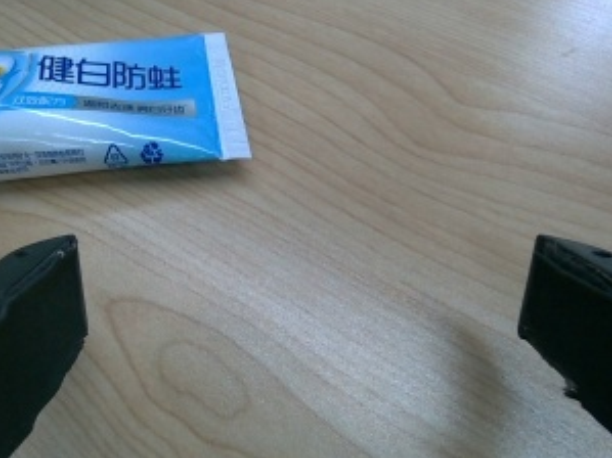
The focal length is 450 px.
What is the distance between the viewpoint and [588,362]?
0.253 ft

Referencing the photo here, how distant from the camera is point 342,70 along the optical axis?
0.534 feet

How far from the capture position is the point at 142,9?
0.18 m

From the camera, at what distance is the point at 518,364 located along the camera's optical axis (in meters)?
0.11

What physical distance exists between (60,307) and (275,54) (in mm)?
126

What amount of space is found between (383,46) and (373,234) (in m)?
0.08

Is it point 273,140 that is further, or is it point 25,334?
point 273,140

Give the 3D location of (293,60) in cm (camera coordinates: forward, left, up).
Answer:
(16.5, 0.5, 6.3)

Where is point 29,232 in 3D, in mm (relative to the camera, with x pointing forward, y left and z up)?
(125, 82, -1)

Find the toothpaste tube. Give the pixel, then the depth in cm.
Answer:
(33,109), 11.7 cm

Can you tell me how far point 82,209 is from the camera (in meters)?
0.13

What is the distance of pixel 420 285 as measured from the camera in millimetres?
122

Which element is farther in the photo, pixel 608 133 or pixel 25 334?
pixel 608 133

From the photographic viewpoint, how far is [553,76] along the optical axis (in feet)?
0.54

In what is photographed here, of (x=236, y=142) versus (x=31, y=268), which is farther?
(x=236, y=142)

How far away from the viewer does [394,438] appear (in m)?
0.10

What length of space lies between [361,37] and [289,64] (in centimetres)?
3.1

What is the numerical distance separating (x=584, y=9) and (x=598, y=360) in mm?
165
